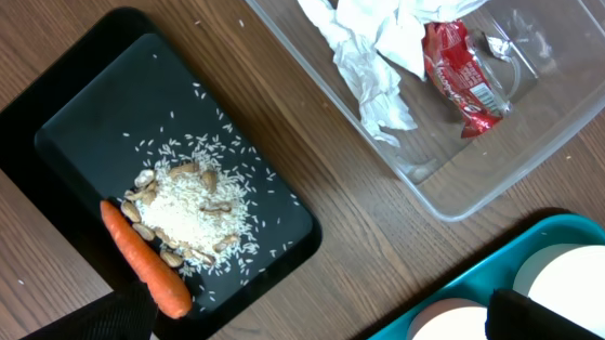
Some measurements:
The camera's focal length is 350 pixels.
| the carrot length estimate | 0.130 meters |
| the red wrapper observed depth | 0.310 meters |
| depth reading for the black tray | 0.331 meters |
